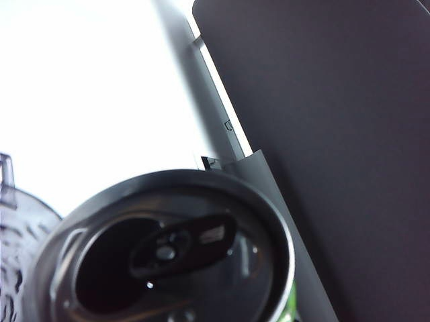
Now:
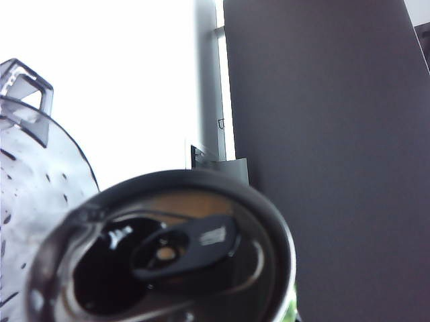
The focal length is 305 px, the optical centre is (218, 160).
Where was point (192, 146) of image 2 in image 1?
[203, 157]
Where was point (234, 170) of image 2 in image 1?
[253, 165]
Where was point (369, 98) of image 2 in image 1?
[358, 45]
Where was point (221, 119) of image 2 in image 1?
[227, 121]
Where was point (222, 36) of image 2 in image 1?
[203, 45]
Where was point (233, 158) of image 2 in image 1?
[251, 153]
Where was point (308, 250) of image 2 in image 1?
[351, 217]
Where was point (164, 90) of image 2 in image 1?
[157, 116]
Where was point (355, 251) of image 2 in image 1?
[399, 201]
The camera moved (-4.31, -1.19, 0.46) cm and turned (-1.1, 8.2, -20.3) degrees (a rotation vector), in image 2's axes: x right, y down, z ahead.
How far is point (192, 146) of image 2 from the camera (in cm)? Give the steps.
Match in image 1: (203, 157)
Lens distortion: small
Without the rotation = (203, 157) rotated by (1.1, -8.2, 20.3) degrees = (163, 138)
Disparity in x = 163 − 192 = -29 px
Pixels from centre = 163 − 218 = -55 px
Depth = (focal length × move right − pixels from centre × move ahead) ÷ disparity = (305 × (-4.31) − (-55) × 0.46) ÷ (-29) = (-1314.55 − (-25.3)) ÷ (-29) = -1289.25 ÷ (-29) = 44.5 cm
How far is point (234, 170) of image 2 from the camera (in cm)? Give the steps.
Match in image 1: (253, 165)
Lens distortion: small
Without the rotation = (253, 165) rotated by (1.1, -8.2, 20.3) degrees = (207, 163)
Disparity in x = 207 − 234 = -27 px
Pixels from centre = 207 − 218 = -11 px
Depth = (focal length × move right − pixels from centre × move ahead) ÷ disparity = (305 × (-4.31) − (-11) × 0.46) ÷ (-27) = (-1314.55 − (-5.06)) ÷ (-27) = -1309.49 ÷ (-27) = 48.5 cm
